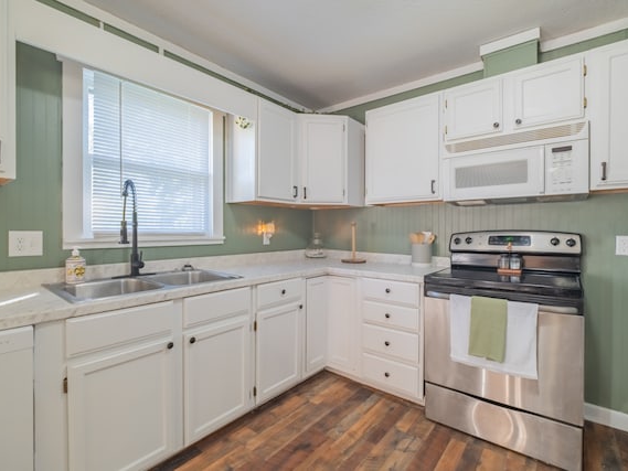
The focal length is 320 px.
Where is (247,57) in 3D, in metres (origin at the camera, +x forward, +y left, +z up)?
(2.46, 0.52, 1.39)

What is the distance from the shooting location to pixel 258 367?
211 centimetres

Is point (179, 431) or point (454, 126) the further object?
point (454, 126)

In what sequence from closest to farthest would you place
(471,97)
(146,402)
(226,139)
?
(146,402)
(471,97)
(226,139)

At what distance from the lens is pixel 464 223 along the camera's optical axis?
8.49 feet

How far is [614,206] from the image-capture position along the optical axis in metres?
2.04

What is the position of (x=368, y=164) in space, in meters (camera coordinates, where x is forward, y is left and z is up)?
(2.86, -0.49, 0.64)

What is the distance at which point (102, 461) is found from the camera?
4.59 ft

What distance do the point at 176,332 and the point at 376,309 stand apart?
1.42 meters

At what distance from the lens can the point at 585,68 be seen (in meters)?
1.88

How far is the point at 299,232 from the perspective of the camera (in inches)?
135

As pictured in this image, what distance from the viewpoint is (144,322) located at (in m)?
1.52

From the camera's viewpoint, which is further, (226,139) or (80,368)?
(226,139)

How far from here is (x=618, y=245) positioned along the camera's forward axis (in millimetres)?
2029

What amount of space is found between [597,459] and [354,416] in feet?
4.43

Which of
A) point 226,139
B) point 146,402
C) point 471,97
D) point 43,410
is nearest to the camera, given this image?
point 43,410

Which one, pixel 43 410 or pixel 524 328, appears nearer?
pixel 43 410

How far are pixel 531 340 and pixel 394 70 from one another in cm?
223

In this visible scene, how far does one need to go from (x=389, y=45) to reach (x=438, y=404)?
98.6 inches

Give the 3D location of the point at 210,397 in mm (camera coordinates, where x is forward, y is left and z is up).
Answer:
(1829, 601, -940)

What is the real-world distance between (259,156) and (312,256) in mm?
1272

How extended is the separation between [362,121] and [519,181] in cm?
163

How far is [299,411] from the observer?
2.16 meters
